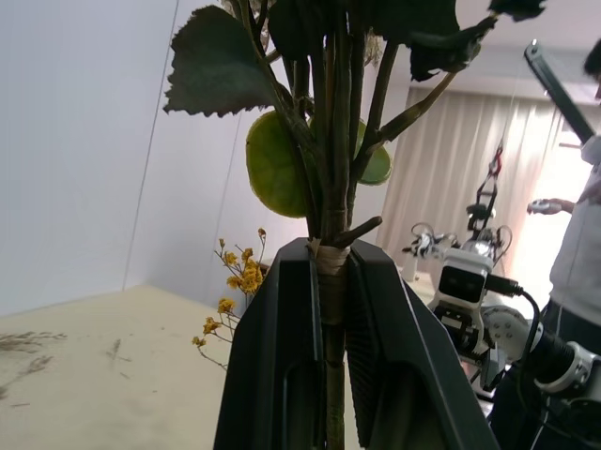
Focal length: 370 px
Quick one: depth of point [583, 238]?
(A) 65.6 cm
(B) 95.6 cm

B

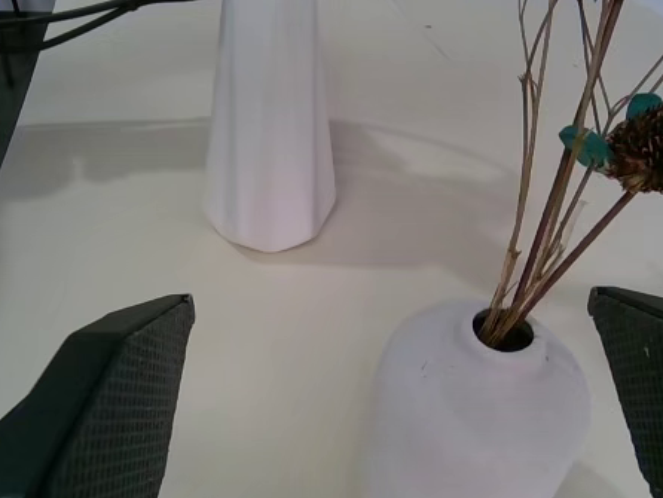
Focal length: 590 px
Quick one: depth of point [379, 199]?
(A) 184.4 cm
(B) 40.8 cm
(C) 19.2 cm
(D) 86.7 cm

B

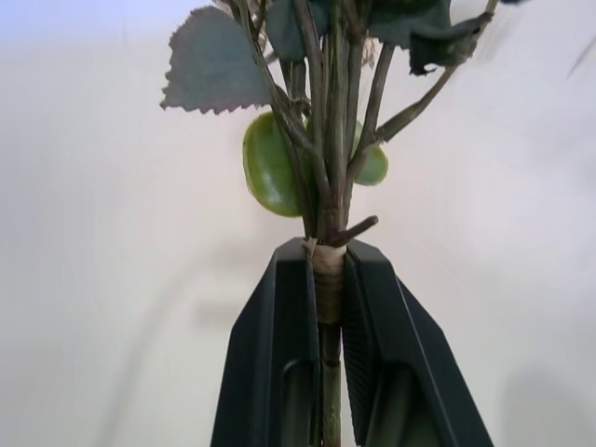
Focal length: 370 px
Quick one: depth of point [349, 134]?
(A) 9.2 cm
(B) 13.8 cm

A

